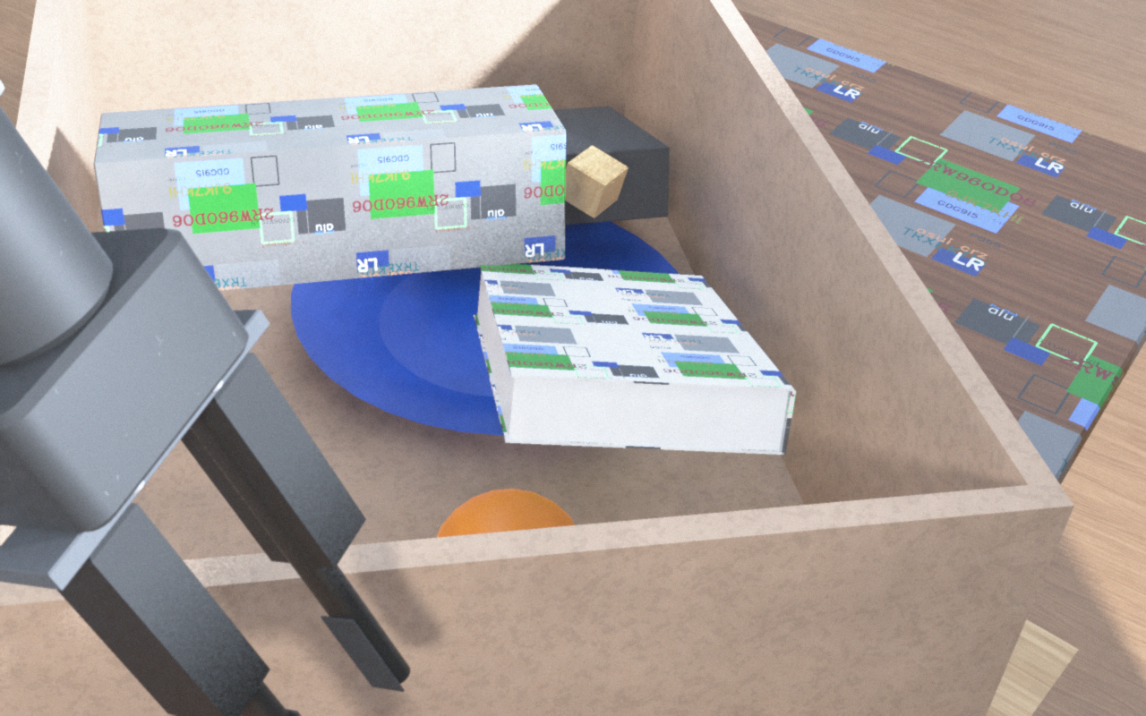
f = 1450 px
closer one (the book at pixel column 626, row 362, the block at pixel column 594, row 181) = book
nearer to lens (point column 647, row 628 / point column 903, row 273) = point column 647, row 628
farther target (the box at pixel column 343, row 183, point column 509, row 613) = box at pixel column 343, row 183
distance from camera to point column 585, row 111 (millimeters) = 980
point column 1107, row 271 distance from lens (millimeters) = 996
